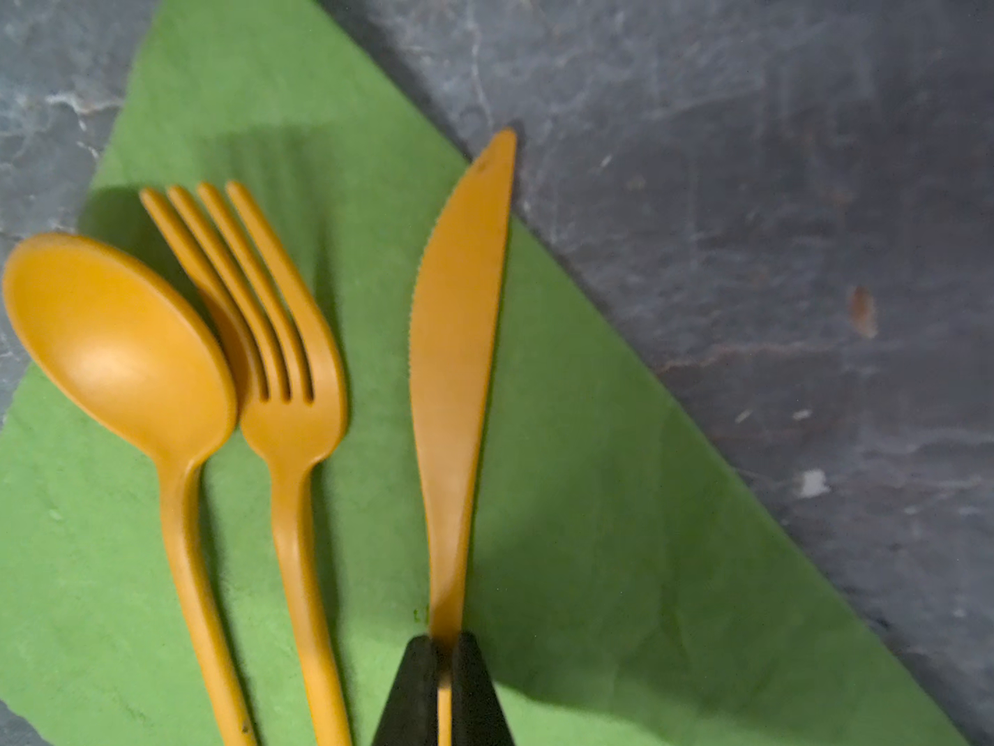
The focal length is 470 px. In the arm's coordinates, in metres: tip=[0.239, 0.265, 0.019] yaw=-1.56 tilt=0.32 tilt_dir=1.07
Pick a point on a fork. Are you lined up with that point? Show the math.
Fork: at (283, 356)
Where the gripper would land: (445, 653)
Offset right in the image: about -0.029 m
Offset up in the image: about 0.058 m
Image right, in the arm's axes = (cos(yaw), sin(yaw)) = (cos(-1.56), sin(-1.56)) = (0.011, -1.000)
Image up, in the arm's axes = (-sin(yaw), cos(yaw)) = (1.000, 0.011)
Move = offset right * image right + offset up * image up = -0.029 * (0.011, -1.000) + 0.058 * (1.000, 0.011) = (0.058, 0.030) m
Goal = tip + move = (0.239, 0.265) + (0.058, 0.030) = (0.297, 0.295) m
Distance to move = sqrt(0.058^2 + 0.030^2) = 0.065 m
Lined up (within 0.02 m)? 0.065 >= 0.02, so no
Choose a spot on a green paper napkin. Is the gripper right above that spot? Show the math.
Green paper napkin: at (711, 707)
Where the gripper would land: (445, 653)
Offset right in the image: about 0.050 m
Offset up in the image: about 0.001 m
Image right, in the arm's axes = (cos(yaw), sin(yaw)) = (cos(-1.56), sin(-1.56)) = (0.011, -1.000)
Image up, in the arm's axes = (-sin(yaw), cos(yaw)) = (1.000, 0.011)
Move = offset right * image right + offset up * image up = 0.050 * (0.011, -1.000) + 0.001 * (1.000, 0.011) = (0.002, -0.050) m
Goal = tip + move = (0.239, 0.265) + (0.002, -0.050) = (0.241, 0.215) m
Distance to move = sqrt(0.002^2 + (-0.050)^2) = 0.050 m
Lined up (within 0.02 m)? 0.050 >= 0.02, so no
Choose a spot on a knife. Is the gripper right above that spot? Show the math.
Knife: at (455, 303)
Where the gripper would land: (445, 653)
Offset right in the image: about 0.003 m
Offset up in the image: about 0.068 m
Image right, in the arm's axes = (cos(yaw), sin(yaw)) = (cos(-1.56), sin(-1.56)) = (0.011, -1.000)
Image up, in the arm's axes = (-sin(yaw), cos(yaw)) = (1.000, 0.011)
Move = offset right * image right + offset up * image up = 0.003 * (0.011, -1.000) + 0.068 * (1.000, 0.011) = (0.068, -0.002) m
Goal = tip + move = (0.239, 0.265) + (0.068, -0.002) = (0.307, 0.263) m
Distance to move = sqrt(0.068^2 + (-0.002)^2) = 0.068 m
Lined up (within 0.02 m)? 0.068 >= 0.02, so no
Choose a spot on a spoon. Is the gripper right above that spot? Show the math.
Spoon: at (116, 338)
Where the gripper would land: (445, 653)
Offset right in the image: about -0.055 m
Offset up in the image: about 0.062 m
Image right, in the arm's axes = (cos(yaw), sin(yaw)) = (cos(-1.56), sin(-1.56)) = (0.011, -1.000)
Image up, in the arm's axes = (-sin(yaw), cos(yaw)) = (1.000, 0.011)
Move = offset right * image right + offset up * image up = -0.055 * (0.011, -1.000) + 0.062 * (1.000, 0.011) = (0.061, 0.056) m
Goal = tip + move = (0.239, 0.265) + (0.061, 0.056) = (0.300, 0.321) m
Distance to move = sqrt(0.061^2 + 0.056^2) = 0.083 m
Lined up (within 0.02 m)? 0.083 >= 0.02, so no
